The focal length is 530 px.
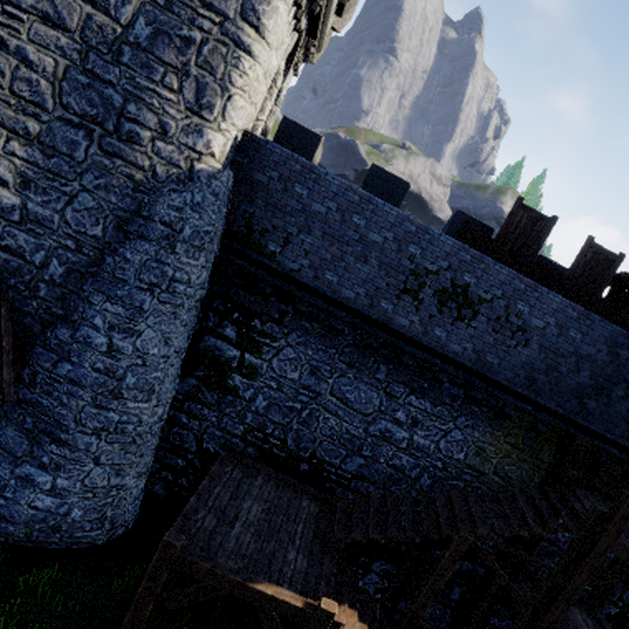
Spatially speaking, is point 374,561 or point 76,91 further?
point 374,561

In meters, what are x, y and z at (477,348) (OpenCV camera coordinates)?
(4.11, 0.86, 12.83)

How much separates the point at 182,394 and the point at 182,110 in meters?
7.08

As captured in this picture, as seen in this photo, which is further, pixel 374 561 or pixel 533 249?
pixel 374 561

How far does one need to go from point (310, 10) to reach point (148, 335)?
855 centimetres

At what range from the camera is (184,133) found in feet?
36.7

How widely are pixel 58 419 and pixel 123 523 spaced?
3.31 metres

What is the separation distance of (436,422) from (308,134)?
30.9ft

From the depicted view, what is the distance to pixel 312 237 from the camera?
42.3 feet

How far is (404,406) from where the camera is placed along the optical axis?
1381cm

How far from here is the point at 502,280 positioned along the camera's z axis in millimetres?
12489

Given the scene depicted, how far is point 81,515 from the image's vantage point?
478 inches

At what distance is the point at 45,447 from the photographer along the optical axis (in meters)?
11.9

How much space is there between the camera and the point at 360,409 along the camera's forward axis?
1398 centimetres

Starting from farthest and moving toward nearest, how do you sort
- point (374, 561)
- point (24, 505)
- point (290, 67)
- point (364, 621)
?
point (290, 67)
point (374, 561)
point (24, 505)
point (364, 621)

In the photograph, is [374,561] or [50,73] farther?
[374,561]

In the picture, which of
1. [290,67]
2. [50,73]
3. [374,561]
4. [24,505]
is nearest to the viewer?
[50,73]

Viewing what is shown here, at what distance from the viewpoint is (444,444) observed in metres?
13.9

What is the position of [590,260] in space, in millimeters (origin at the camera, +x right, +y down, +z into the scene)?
(7145, -1385, 13073)

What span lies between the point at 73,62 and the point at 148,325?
5052 millimetres

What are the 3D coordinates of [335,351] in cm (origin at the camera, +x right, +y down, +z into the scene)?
(60, 100, 1380)

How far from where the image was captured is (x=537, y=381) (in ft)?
41.9

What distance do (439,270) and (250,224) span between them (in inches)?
182
